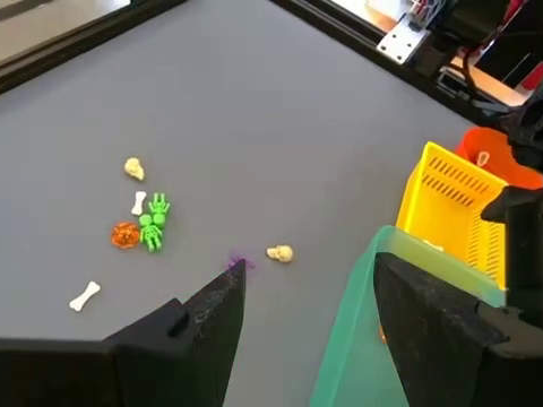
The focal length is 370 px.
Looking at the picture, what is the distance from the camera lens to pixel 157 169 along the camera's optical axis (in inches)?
14.85

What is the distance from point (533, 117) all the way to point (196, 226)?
276 millimetres

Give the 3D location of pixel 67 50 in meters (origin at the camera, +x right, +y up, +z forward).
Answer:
(-0.237, 0.178, 0.421)

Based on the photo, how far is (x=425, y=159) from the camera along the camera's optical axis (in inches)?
16.33

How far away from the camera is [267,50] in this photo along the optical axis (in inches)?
21.26

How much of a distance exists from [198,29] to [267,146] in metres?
0.224

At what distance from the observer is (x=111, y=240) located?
0.323 metres

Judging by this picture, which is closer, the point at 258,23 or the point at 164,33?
the point at 164,33

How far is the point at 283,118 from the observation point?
0.470 metres

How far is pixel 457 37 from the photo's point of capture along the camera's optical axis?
0.539m

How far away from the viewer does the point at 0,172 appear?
12.93 inches

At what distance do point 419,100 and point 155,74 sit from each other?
1.300 ft

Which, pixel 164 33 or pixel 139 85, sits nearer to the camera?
pixel 139 85

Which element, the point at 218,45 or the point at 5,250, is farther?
the point at 218,45

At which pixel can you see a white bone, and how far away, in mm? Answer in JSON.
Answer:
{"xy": [85, 296], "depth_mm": 289}

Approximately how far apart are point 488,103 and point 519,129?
1.393ft

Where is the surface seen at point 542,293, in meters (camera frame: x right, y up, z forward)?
(0.137, -0.046, 0.184)

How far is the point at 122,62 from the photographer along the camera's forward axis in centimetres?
44.6

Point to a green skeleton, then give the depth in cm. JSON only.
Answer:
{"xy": [158, 219], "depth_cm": 33.5}
